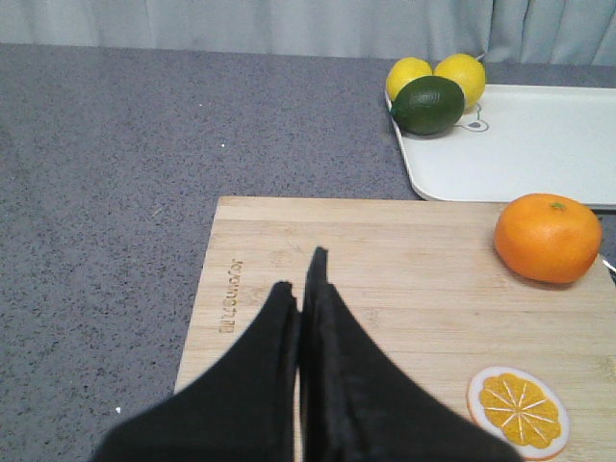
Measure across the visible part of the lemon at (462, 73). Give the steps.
True size ≈ 6.3 cm
Edges: (447, 58), (482, 93)
Apparent size = √((482 − 447)² + (93 − 58)²) = 49 px
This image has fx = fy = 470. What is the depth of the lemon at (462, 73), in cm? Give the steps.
Distance from the camera = focal length × true size / apparent size = 470 × 6.3 / 49 = 60.4 cm
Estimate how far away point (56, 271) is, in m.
0.380
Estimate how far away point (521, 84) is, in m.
0.701
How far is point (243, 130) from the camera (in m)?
0.562
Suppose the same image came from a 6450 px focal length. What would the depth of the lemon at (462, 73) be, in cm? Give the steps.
Distance from the camera = focal length × true size / apparent size = 6450 × 6.3 / 49 = 829.3 cm
